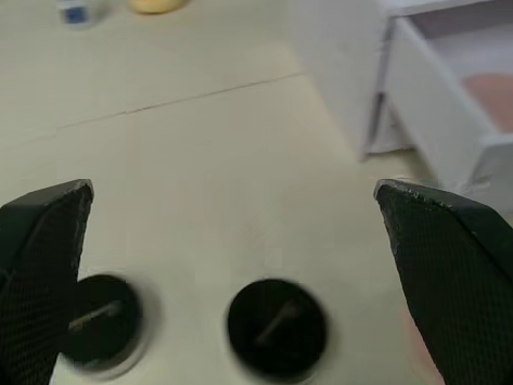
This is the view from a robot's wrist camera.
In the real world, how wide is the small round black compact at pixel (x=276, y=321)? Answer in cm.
5.0
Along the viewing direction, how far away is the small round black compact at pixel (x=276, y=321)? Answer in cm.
21.5
